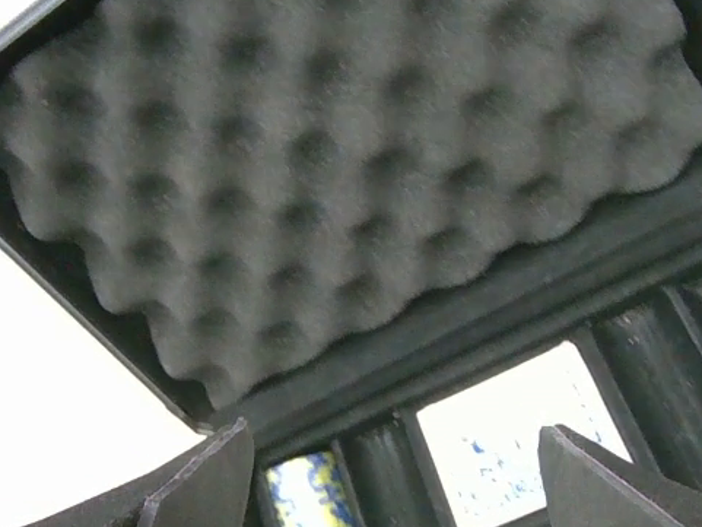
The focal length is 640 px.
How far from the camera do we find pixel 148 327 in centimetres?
33.9

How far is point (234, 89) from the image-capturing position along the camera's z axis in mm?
278

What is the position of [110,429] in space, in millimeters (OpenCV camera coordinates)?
(-173, 121, 470)

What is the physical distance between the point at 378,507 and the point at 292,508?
0.151 ft

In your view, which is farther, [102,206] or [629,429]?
[102,206]

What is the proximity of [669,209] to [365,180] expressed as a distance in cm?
13.7

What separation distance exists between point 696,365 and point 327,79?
0.704 ft

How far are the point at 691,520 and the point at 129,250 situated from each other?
0.29 metres

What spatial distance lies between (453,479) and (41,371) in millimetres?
359

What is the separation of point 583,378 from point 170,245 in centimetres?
21.1

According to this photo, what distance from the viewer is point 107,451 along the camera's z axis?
1.528 feet

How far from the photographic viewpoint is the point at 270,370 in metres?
0.34

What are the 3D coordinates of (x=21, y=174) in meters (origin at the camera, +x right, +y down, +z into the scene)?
(-0.148, -0.040, 0.299)

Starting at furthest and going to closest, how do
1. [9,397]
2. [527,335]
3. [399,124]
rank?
[9,397] → [527,335] → [399,124]

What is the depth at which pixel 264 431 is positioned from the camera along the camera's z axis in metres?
0.34

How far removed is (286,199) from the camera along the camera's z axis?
0.30 m

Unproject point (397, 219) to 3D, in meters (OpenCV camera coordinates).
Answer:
(0.023, -0.021, 0.302)

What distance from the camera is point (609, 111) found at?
26.8 centimetres

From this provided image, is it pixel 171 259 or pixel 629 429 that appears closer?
pixel 629 429

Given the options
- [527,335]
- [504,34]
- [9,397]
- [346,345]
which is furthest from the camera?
[9,397]

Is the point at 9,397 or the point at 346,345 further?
the point at 9,397

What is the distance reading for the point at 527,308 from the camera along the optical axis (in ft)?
0.97

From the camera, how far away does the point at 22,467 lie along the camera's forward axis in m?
0.50
